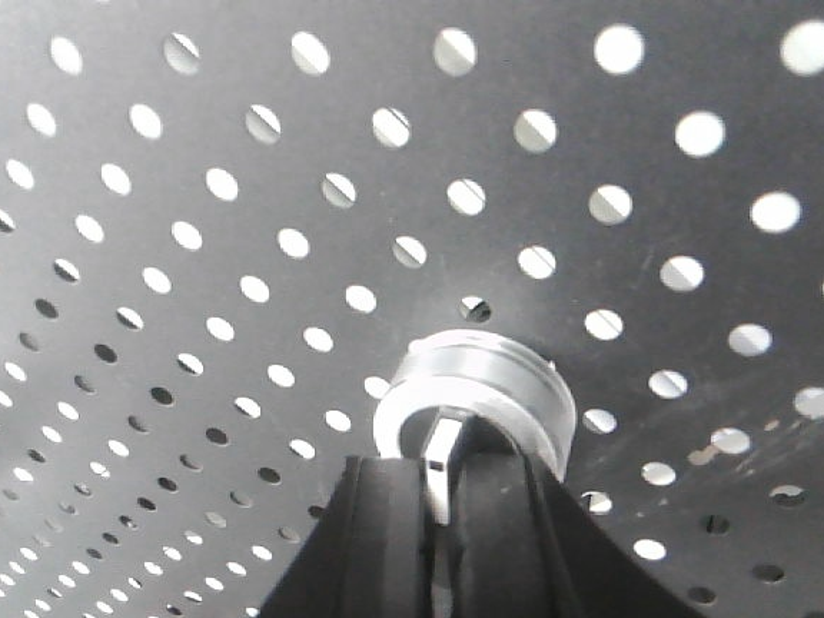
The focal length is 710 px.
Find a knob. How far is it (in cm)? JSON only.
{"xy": [472, 385], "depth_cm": 12.7}
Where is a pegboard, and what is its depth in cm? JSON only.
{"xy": [671, 213], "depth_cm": 12.2}
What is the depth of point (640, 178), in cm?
12.0
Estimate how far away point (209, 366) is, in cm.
17.6
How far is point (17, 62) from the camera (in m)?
0.14
